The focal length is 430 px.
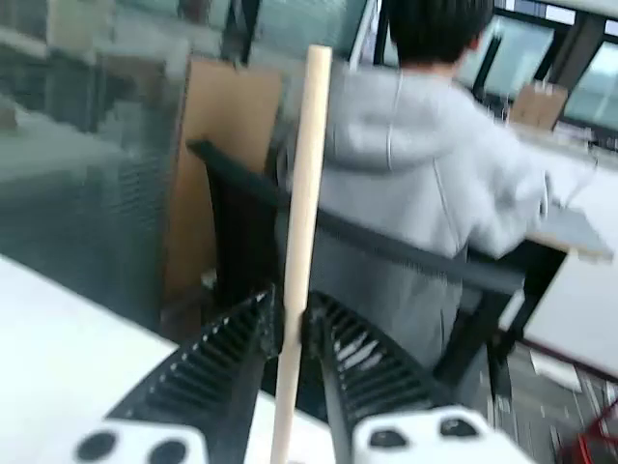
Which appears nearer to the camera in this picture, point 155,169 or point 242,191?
point 242,191

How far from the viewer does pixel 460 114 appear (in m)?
0.610

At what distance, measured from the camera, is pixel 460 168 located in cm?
63.0

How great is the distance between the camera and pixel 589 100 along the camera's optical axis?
1650 mm

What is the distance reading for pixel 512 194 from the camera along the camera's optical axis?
66.7cm

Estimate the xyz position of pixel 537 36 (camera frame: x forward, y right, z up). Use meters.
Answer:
(1.580, 0.789, 0.709)

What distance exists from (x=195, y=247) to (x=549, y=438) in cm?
135.0

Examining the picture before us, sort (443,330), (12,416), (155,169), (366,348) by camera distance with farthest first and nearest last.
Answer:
(155,169), (443,330), (12,416), (366,348)

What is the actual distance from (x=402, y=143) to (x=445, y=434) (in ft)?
1.878

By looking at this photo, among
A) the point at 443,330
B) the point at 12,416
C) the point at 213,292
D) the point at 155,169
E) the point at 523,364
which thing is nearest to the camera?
the point at 12,416

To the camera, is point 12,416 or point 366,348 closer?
point 366,348

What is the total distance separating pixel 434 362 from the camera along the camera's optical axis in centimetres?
61.9

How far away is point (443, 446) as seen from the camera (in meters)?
0.072

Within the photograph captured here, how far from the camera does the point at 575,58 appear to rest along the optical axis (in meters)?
1.476

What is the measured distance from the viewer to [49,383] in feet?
1.292

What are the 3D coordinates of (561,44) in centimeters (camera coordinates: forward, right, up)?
(152.9, 84.9, 65.6)

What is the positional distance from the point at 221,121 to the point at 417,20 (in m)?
0.511

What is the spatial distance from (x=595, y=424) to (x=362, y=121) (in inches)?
55.83

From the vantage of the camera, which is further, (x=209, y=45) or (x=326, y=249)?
(x=209, y=45)

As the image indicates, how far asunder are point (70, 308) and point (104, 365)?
9.5 centimetres

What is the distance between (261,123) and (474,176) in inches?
25.69

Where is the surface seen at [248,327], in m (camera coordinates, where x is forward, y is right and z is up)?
(0.110, -0.018, -0.024)

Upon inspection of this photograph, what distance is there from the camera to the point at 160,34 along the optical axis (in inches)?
32.19
